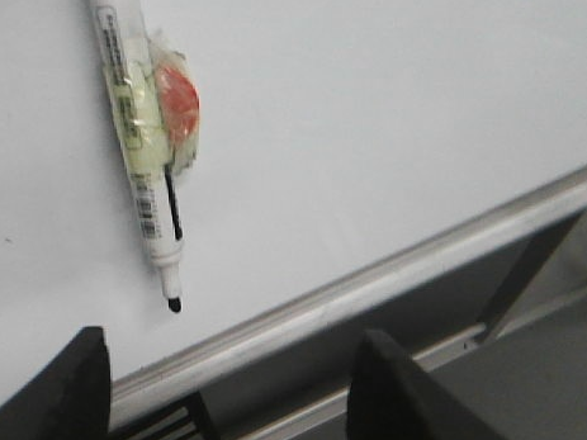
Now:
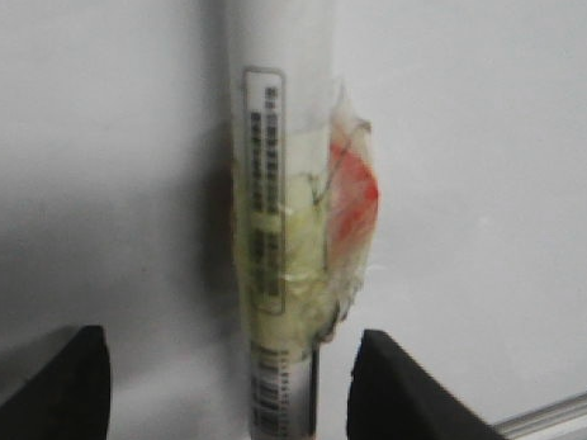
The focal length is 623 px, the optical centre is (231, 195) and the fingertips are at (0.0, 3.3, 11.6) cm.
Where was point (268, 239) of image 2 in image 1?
[125, 100]
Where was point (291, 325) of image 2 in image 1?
[148, 155]
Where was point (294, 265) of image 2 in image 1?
[142, 115]
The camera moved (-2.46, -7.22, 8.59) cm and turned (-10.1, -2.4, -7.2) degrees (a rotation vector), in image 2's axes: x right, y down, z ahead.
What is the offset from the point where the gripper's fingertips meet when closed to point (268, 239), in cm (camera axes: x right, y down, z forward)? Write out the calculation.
Same point in image 1: (125, 100)
Lens distortion: small
Without the rotation = (125, 100) rotated by (10.1, 2.4, 7.2) degrees = (168, -27)
Disparity in y = -27 − 239 = -266 px
Pixels from centre = -27 − 195 = -222 px
Depth = (focal length × move down − pixels from centre × move ahead) / disparity = (623 × (-7.22) − (-222) × 8.59) / (-266) = (-4498.06 − (-1906.98)) / (-266) = -2591.08 / (-266) = 9.7 cm
Right of the camera = (x − centre x) × depth / focal length = (268 − 231) × 9.7 / 623 = 0.6 cm
Down from the camera = (y − centre y) × depth / focal length = (239 − 195) × 9.7 / 623 = 0.7 cm
Offset = (right, down, depth) − fingertips = (0.6, 0.7, 9.7) − (0.0, 3.3, 11.6) = (0.6, -2.6, -1.9) cm
Is that point where the fingertips would close? no
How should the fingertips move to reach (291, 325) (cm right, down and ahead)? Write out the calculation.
Same point in image 1: (148, 155)
Lens distortion: small
Without the rotation = (148, 155) rotated by (10.1, 2.4, 7.2) degrees = (185, 34)
Disparity in y = 34 − 325 = -291 px
Pixels from centre = 34 − 195 = -161 px
Depth = (focal length × move down − pixels from centre × move ahead) / disparity = (623 × (-7.22) − (-161) × 8.59) / (-291) = (-4498.06 − (-1382.99)) / (-291) = -3115.07 / (-291) = 10.7 cm
Right of the camera = (x − centre x) × depth / focal length = (291 − 231) × 10.7 / 623 = 1.0 cm
Down from the camera = (y − centre y) × depth / focal length = (325 − 195) × 10.7 / 623 = 2.2 cm
Offset = (right, down, depth) − fingertips = (1.0, 2.2, 10.7) − (0.0, 3.3, 11.6) = (1.0, -1.1, -0.9) cm
Is that point where the fingertips would close? maybe
